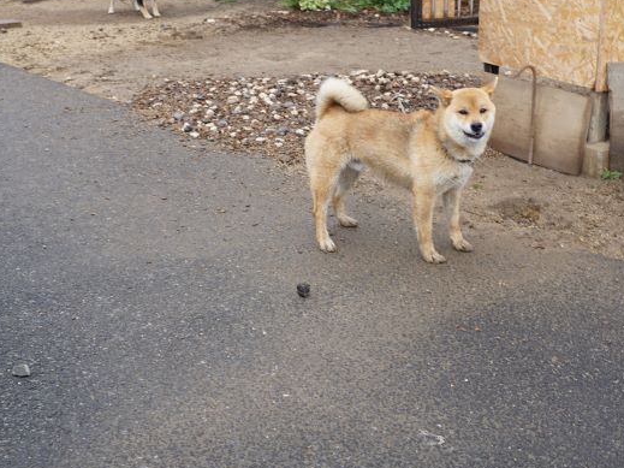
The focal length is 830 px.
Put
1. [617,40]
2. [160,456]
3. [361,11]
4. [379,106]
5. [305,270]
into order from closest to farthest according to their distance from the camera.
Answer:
[160,456] → [305,270] → [617,40] → [379,106] → [361,11]

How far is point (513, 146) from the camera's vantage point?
23.6 feet

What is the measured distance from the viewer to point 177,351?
4468mm

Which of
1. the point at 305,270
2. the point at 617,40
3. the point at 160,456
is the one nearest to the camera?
the point at 160,456

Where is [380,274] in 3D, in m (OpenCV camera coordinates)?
(0.44, 0.26, 5.30)

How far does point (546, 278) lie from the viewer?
519 centimetres

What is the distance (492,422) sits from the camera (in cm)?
385

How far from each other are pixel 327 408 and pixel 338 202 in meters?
2.30

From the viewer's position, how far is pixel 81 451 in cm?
370

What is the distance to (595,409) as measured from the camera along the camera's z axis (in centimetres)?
394

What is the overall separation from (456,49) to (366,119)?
515 centimetres

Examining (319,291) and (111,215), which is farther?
(111,215)

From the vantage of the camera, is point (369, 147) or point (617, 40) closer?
point (369, 147)

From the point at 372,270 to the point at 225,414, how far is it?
1.76 m

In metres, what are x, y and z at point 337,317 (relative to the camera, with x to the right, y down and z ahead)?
(0.15, 0.48, 4.80)

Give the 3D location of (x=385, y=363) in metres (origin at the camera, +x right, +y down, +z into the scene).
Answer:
(0.38, 0.68, 4.34)

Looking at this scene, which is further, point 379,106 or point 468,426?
point 379,106

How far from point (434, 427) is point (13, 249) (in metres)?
3.33

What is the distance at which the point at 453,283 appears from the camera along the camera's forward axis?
5.17m

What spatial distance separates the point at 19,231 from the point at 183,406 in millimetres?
2623

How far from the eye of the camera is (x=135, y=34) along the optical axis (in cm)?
1182

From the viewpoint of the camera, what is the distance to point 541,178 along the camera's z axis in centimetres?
677

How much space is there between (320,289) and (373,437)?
59.1 inches
